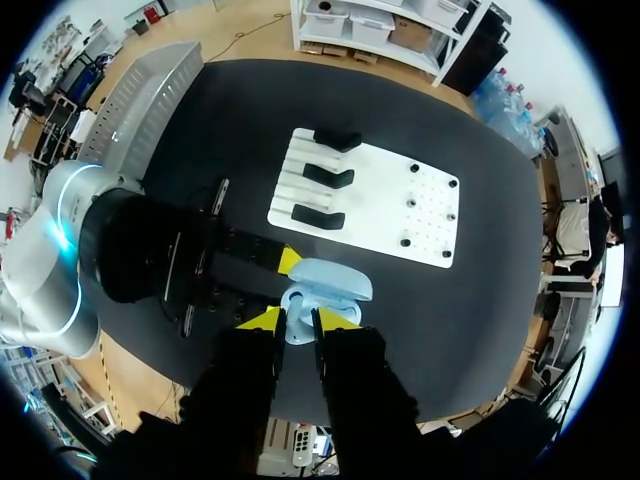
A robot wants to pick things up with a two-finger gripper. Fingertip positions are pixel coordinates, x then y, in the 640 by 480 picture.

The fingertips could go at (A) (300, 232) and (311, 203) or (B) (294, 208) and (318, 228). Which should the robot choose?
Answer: A

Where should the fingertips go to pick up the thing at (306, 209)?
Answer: [[312, 235], [320, 205]]

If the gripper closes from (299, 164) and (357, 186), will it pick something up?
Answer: Yes

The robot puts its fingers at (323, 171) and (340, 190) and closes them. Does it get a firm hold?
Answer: No

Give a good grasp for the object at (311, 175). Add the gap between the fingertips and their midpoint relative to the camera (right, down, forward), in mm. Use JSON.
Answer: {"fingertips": [[323, 193], [329, 166]], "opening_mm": 41, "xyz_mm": [26, -75, 286]}

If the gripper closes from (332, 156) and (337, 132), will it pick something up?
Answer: Yes

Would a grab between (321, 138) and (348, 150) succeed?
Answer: No

